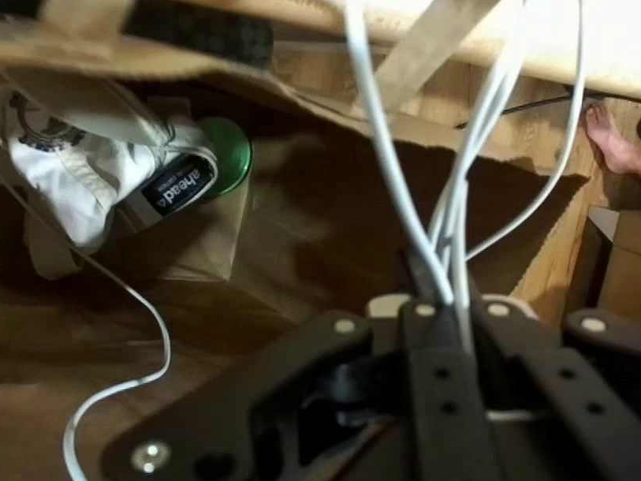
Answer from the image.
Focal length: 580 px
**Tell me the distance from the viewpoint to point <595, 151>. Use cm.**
The camera sees point <595, 151> at a depth of 150.3 cm.

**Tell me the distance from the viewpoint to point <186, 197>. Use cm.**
The camera sees point <186, 197> at a depth of 43.0 cm.

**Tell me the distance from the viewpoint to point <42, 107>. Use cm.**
The camera sees point <42, 107> at a depth of 35.5 cm.

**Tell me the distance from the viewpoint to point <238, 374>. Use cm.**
The camera sees point <238, 374> at a depth of 10.6 cm.

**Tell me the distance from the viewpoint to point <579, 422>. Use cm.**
The camera sees point <579, 422> at a depth of 8.6 cm.

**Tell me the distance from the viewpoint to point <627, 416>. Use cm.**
The camera sees point <627, 416> at a depth of 8.7 cm.

